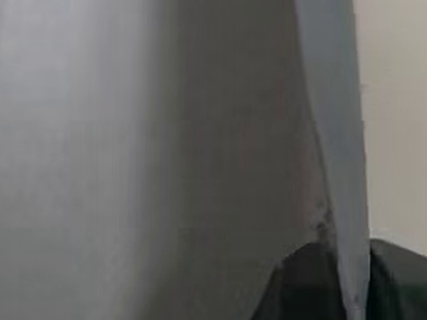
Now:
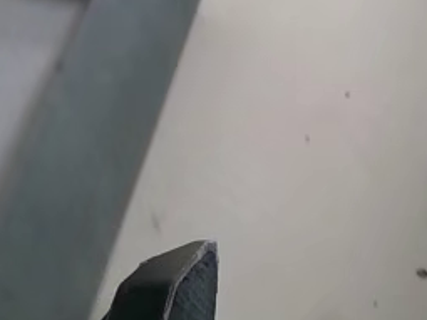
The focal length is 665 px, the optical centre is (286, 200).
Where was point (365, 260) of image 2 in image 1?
out of view
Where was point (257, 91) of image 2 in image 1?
out of view
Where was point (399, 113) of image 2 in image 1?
out of view
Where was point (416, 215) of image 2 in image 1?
out of view
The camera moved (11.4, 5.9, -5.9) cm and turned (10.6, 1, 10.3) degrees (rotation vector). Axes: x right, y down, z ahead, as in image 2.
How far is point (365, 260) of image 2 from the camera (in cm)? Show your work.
In image 1: out of view, so can't triangulate
Depth by eye ≈ 14.4 cm
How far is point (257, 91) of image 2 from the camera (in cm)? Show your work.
In image 1: out of view, so can't triangulate
Depth by eye ≈ 16.9 cm
